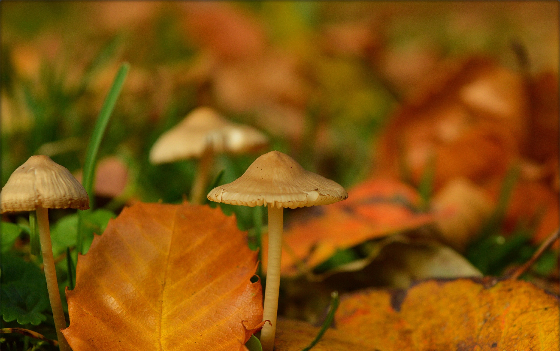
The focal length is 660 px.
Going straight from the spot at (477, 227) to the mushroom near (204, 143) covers 0.087 metres.
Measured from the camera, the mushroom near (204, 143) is 0.202 metres away.
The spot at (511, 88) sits 0.246 metres from the camera.
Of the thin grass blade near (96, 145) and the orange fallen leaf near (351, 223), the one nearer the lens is the thin grass blade.
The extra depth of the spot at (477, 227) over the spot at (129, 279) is 0.073 metres.
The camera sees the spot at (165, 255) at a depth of 0.130 metres.
